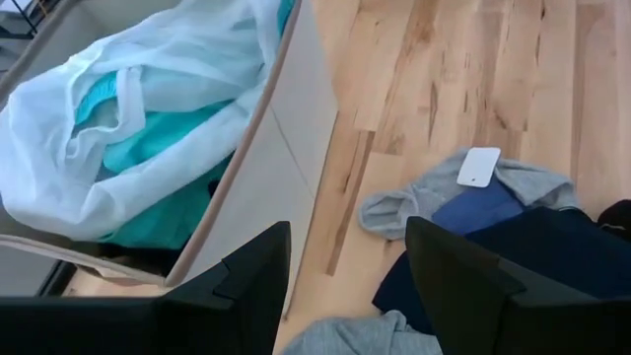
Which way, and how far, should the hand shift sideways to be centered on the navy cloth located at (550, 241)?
19.5 centimetres to the right
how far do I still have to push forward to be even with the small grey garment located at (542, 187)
about 19.5 centimetres
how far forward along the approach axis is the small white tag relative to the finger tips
about 24.4 centimetres
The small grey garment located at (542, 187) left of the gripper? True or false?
false
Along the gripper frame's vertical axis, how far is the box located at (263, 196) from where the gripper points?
4.3 centimetres down
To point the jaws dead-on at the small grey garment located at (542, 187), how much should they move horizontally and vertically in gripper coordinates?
21.0 centimetres to the right and 5.7 centimetres down
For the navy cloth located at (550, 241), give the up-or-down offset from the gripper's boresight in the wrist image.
9.0 centimetres down
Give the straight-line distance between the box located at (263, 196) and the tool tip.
about 15.5 centimetres
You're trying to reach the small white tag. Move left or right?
right
